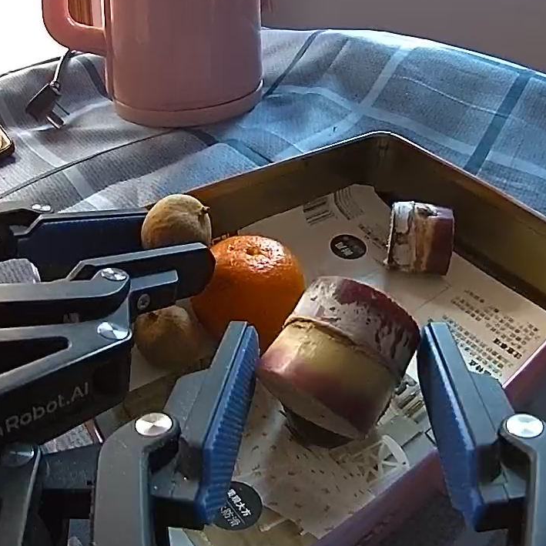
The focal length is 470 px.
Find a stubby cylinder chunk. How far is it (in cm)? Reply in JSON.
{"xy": [339, 356], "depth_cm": 10.3}
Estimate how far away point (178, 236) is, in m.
0.159
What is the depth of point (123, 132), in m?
0.342
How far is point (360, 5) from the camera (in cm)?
113.5
